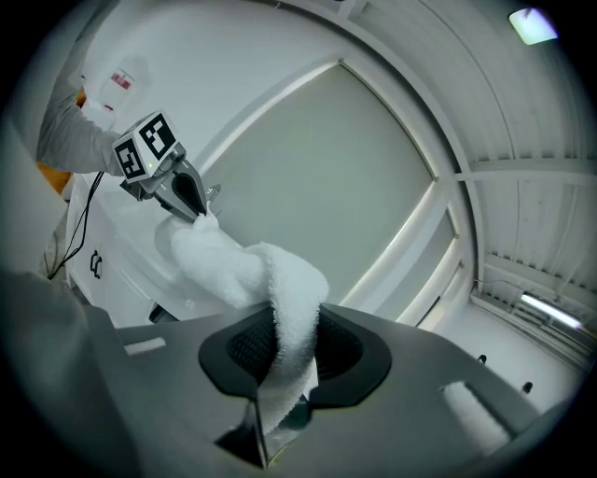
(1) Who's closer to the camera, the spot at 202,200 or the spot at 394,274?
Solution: spot at 202,200
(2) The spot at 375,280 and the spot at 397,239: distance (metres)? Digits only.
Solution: 0.436
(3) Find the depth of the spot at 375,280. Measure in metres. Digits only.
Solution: 1.082
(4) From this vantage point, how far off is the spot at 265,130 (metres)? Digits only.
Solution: 0.813
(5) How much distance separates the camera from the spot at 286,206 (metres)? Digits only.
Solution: 0.933
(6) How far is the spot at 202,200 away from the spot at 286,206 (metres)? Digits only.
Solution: 0.711
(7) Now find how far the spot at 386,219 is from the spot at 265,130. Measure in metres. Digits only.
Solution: 1.176
